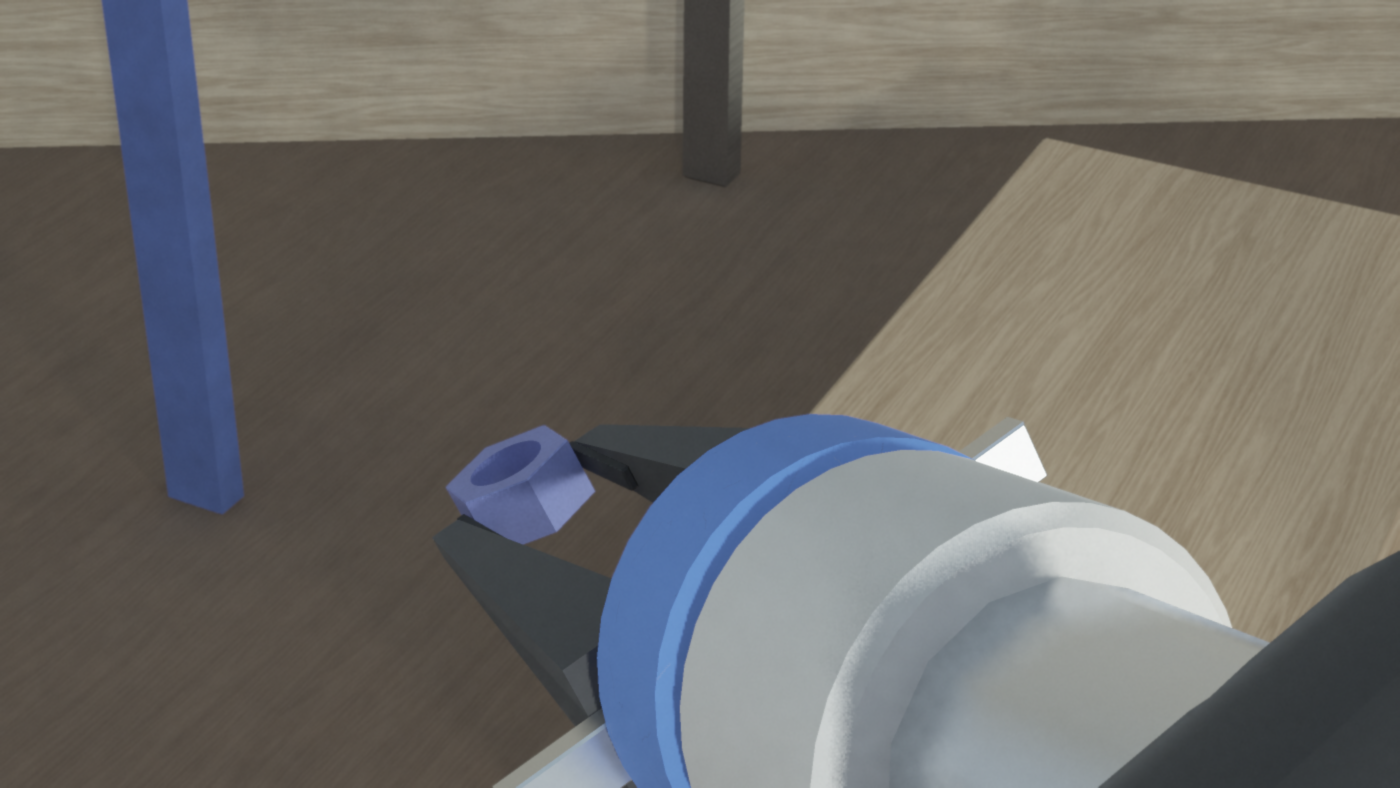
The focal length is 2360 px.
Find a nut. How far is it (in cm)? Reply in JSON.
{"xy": [523, 485], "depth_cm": 49.4}
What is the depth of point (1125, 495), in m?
1.368
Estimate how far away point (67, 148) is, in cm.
266.2
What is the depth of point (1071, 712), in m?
0.296
